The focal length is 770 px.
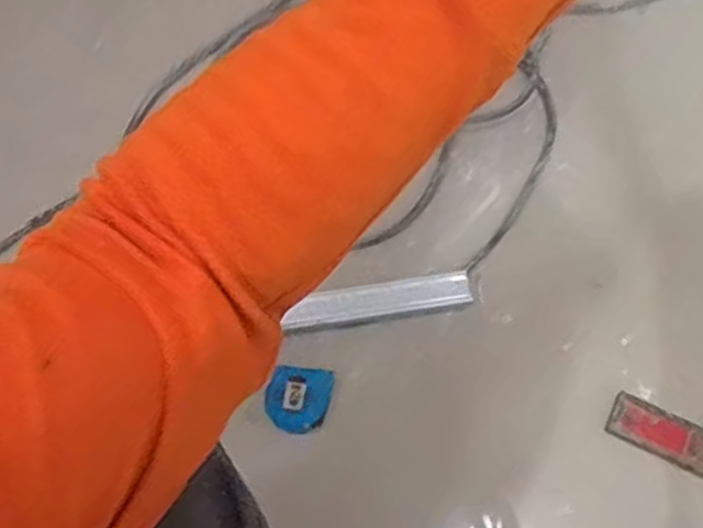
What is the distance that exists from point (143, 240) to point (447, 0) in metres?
0.145

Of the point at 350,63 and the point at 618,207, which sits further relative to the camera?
the point at 618,207

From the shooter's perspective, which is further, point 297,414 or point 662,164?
point 662,164

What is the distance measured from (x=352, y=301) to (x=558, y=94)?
346mm

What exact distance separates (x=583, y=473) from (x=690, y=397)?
13.0 cm

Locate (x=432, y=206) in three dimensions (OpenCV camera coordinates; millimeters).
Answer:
(85, -61, 806)

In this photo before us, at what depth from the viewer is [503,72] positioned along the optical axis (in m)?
0.311

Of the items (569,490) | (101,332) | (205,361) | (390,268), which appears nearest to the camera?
(101,332)

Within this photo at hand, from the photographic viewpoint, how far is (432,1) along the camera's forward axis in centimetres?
27.6

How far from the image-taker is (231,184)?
304mm

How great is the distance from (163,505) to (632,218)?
634mm

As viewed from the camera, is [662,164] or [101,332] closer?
[101,332]

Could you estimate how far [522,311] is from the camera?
76.3 centimetres

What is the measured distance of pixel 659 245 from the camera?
78.6 centimetres

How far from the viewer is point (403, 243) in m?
0.794

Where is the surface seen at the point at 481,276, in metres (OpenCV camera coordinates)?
(0.133, 0.013, 0.776)

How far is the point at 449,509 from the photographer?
70.6cm

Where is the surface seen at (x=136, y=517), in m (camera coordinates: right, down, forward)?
(-0.081, 0.095, 0.294)

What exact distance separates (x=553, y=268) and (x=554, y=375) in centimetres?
11.3

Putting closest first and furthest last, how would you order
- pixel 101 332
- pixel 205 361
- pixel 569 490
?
pixel 101 332 → pixel 205 361 → pixel 569 490

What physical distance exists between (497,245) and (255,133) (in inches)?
20.97

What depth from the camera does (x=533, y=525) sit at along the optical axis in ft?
2.277

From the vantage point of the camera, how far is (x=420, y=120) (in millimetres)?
304
